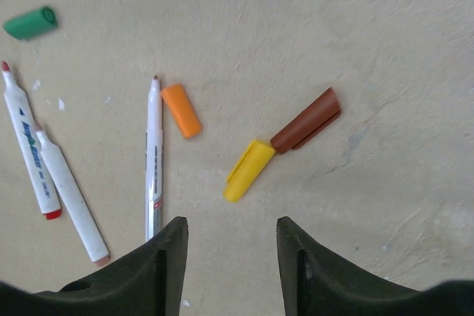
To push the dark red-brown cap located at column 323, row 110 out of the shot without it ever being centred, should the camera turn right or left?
left
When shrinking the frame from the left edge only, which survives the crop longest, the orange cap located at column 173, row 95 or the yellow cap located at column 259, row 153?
the yellow cap
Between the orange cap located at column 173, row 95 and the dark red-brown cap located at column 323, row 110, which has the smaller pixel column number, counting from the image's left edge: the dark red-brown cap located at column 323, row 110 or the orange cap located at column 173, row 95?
the orange cap
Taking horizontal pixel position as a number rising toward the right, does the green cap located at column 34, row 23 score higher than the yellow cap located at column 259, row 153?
no
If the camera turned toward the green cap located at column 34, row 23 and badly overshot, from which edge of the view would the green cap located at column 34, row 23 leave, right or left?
right
